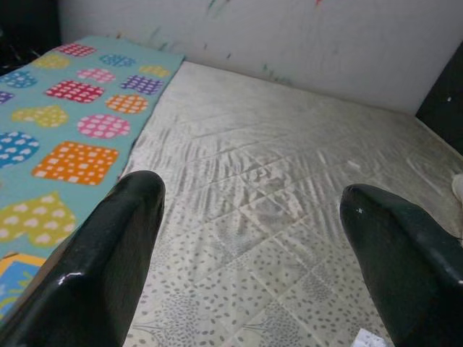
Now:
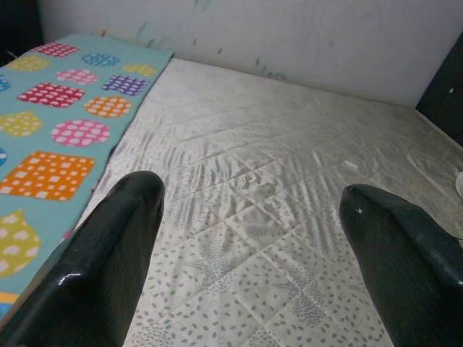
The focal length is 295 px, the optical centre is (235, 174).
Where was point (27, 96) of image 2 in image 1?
[52, 91]
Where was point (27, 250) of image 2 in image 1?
[65, 226]
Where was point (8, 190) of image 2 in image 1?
[43, 174]
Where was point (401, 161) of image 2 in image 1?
[400, 163]
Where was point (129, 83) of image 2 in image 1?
[145, 83]
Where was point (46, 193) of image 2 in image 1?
[77, 178]
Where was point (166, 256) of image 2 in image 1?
[188, 236]
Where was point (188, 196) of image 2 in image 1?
[205, 186]
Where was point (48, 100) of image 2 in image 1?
[71, 96]
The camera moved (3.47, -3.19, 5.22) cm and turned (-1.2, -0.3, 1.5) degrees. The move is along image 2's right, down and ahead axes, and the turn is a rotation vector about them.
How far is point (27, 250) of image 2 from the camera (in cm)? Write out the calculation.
In image 1: (65, 226)
Lens distortion: small
Corrected for the turn = (65, 226) rotated by (1.2, 0.3, -1.5) degrees = (69, 224)
Disparity in x = 69 − 27 = 42 px
Pixels from centre = 69 − 235 = -166 px
Depth = (focal length × move right − pixels from centre × move ahead) ÷ disparity = (295 × 3.47 − (-166) × 5.22) ÷ 42 = (1023.65 − (-866.52)) ÷ 42 = 1890.17 ÷ 42 = 45.0 cm
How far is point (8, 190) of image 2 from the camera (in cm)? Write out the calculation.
In image 1: (43, 174)
Lens distortion: small
Corrected for the turn = (43, 174) rotated by (1.2, 0.3, -1.5) degrees = (45, 173)
Disparity in x = 45 − 8 = 37 px
Pixels from centre = 45 − 235 = -190 px
Depth = (focal length × move right − pixels from centre × move ahead) ÷ disparity = (295 × 3.47 − (-190) × 5.22) ÷ 37 = (1023.65 − (-991.8)) ÷ 37 = 2015.45 ÷ 37 = 54.5 cm
